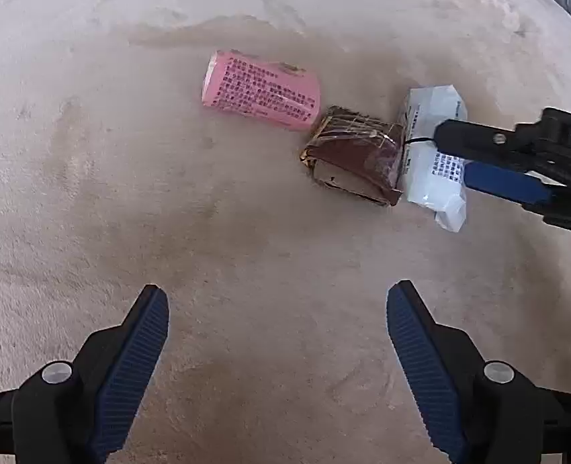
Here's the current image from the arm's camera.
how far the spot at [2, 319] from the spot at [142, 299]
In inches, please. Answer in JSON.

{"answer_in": 3.1}

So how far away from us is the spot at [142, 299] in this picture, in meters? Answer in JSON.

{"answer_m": 0.108}

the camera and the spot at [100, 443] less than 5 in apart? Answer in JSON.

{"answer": true}

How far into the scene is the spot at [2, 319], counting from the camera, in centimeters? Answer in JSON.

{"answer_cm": 13.4}

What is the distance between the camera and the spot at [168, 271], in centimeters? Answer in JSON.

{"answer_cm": 17.1}

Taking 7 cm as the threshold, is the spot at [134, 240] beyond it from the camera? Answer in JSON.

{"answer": true}

